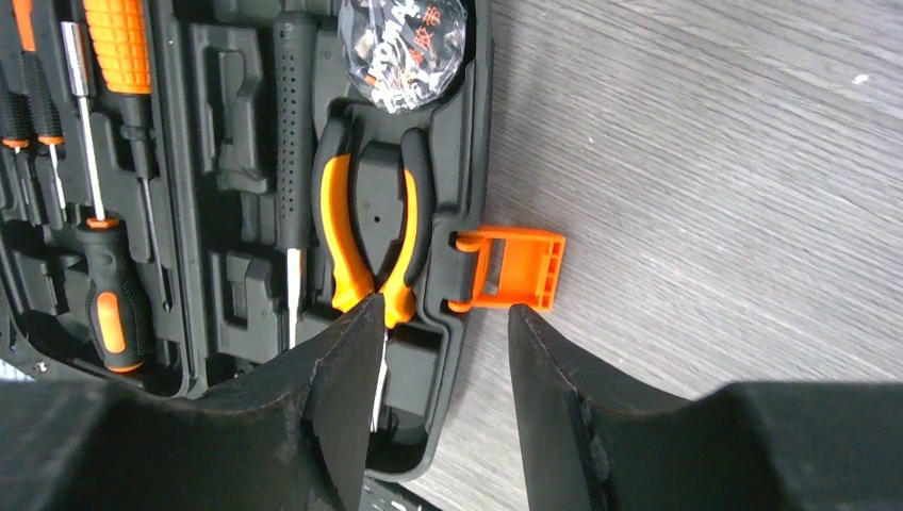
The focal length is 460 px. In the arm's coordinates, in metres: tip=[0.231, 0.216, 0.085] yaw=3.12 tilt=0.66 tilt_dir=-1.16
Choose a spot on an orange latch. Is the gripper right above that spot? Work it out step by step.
Orange latch: pixel (535, 247)
Spot straight below the gripper: (483, 264)
Gap right in the picture ≈ 0.018 m
Gap up in the picture ≈ 0.003 m
Picture right, in the arm's axes = (cos(yaw), sin(yaw)) = (cos(3.12), sin(3.12)) = (-1.000, 0.022)
Picture up, in the arm's axes = (-sin(yaw), cos(yaw)) = (-0.022, -1.000)
Move = gap right × picture right + gap up × picture up = 0.018 × (-1.000, 0.022) + 0.003 × (-0.022, -1.000) = (-0.018, -0.003) m
New position = tip + move = (0.231, 0.216) + (-0.018, -0.003) = (0.213, 0.213) m
Length of the move = √((-0.018)² + (-0.003)²) = 0.018 m
Lined up (within 0.02 m)? 0.018 < 0.02, so yes
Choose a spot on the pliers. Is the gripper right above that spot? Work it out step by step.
Pliers: pixel (353, 277)
Spot straight below the gripper: (483, 264)
Gap right in the picture ≈ -0.063 m
Gap up in the picture ≈ -0.013 m
Picture right, in the arm's axes = (cos(yaw), sin(yaw)) = (cos(3.12), sin(3.12)) = (-1.000, 0.022)
Picture up, in the arm's axes = (-sin(yaw), cos(yaw)) = (-0.022, -1.000)
Move = gap right × picture right + gap up × picture up = -0.063 × (-1.000, 0.022) + (-0.013) × (-0.022, -1.000) = (0.063, 0.012) m
New position = tip + move = (0.231, 0.216) + (0.063, 0.012) = (0.294, 0.228) m
Length of the move = √(0.063² + 0.012²) = 0.064 m
Lined up (within 0.02 m)? 0.064 ≥ 0.02, so no
